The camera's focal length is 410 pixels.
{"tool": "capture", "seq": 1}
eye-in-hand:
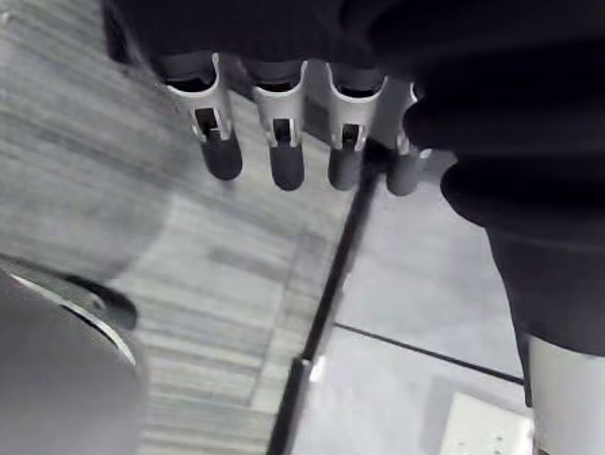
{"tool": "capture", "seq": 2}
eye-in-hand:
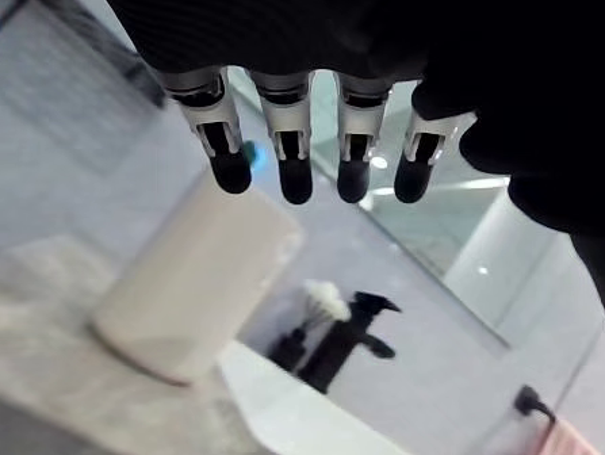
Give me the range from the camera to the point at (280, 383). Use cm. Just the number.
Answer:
62.4
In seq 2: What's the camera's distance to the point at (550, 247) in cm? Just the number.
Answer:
91.6
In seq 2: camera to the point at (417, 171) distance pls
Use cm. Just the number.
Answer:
16.0
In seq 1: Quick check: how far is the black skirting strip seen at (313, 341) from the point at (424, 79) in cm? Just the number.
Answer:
70.1
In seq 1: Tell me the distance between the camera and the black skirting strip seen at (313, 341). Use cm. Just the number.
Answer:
72.9
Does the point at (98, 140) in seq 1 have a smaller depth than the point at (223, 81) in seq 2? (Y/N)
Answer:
N
